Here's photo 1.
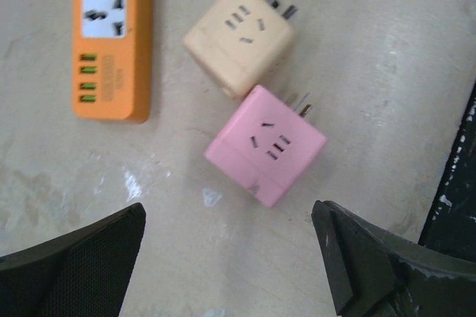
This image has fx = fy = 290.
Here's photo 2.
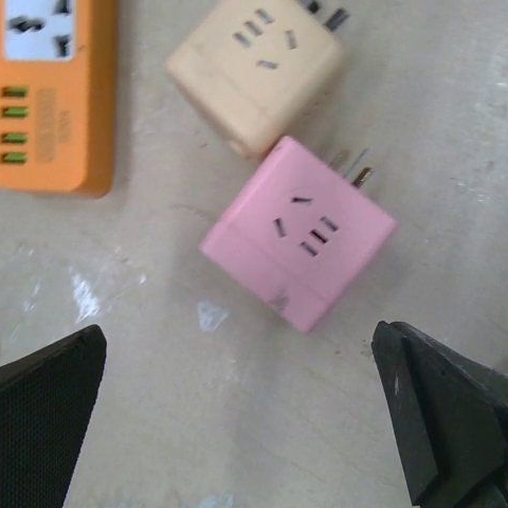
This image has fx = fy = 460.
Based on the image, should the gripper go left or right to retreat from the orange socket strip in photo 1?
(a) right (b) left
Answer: (a)
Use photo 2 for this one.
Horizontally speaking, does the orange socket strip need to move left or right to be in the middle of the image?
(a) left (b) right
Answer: (b)
